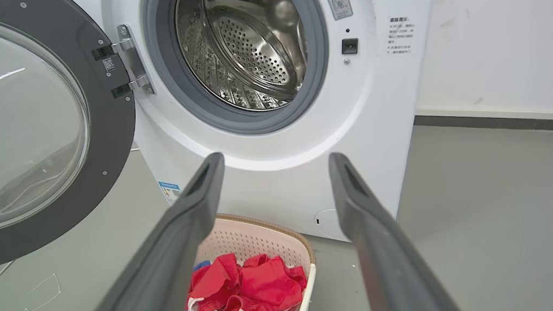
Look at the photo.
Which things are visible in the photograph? A front-loading washing machine with its door open, a basket holding red fabric, two gripper fingers, a grey floor and a white wall are visible.
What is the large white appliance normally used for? Washing clothes
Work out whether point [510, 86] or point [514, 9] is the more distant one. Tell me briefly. Point [510, 86] is the farther one.
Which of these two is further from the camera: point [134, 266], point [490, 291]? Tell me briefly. Point [490, 291] is the more distant one.
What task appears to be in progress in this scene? The gripper appears to be moving laundry between the basket and the washing machine.
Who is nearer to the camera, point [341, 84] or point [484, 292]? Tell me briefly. Point [341, 84] is closest.
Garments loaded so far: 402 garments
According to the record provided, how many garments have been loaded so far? 402 garments
